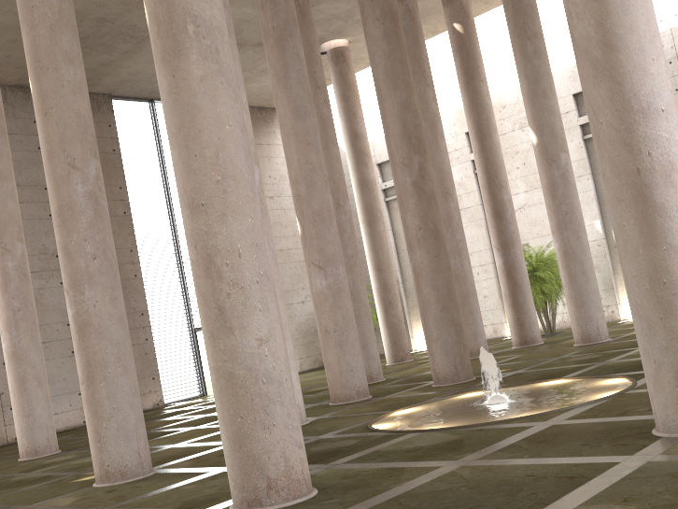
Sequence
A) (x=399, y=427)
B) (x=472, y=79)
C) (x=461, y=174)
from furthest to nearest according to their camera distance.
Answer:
(x=461, y=174), (x=472, y=79), (x=399, y=427)

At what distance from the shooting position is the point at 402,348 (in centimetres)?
2594

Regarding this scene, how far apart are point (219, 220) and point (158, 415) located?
16314 millimetres

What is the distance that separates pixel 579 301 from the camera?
64.8ft

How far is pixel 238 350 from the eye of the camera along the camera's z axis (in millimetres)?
7889

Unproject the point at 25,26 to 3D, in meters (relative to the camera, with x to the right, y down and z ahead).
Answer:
(-4.52, -3.29, 11.84)

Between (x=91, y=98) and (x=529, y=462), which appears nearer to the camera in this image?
(x=529, y=462)

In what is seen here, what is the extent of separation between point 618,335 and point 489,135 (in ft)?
21.3

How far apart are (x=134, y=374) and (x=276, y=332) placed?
438 cm

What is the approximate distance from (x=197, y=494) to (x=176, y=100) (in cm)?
437

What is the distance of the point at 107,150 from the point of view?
2698cm

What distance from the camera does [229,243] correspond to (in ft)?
26.2

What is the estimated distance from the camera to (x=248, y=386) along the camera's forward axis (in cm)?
786

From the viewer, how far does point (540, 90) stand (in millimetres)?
20113

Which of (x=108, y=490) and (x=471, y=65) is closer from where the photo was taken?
(x=108, y=490)

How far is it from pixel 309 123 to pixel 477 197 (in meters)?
13.6

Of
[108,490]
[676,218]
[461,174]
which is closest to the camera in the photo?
[676,218]

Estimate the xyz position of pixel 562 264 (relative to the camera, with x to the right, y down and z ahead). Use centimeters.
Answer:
(535, 25, 1998)

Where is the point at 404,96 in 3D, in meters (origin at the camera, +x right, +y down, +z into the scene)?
(1.32, -3.17, 16.71)

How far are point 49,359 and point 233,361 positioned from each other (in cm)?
1795

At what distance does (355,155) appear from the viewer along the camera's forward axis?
26.4 meters

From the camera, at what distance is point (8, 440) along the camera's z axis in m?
22.7

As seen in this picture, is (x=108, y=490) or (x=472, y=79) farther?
(x=472, y=79)
